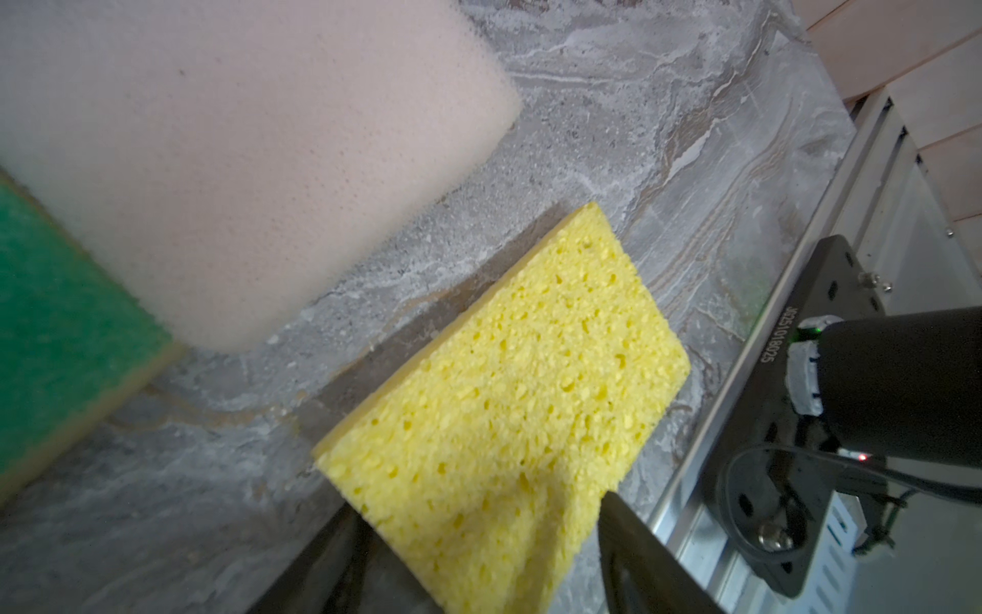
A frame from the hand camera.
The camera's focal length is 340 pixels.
[INFO] gripper-frame in-plane end effector move to the green sponge at <83, 346>: left 7.5 cm and up 5.4 cm
[INFO] jaw alignment to the yellow sponge at <482, 453>: left 0.0 cm and up 1.3 cm
[INFO] depth to the yellow sponge at <482, 453>: 9.6 cm
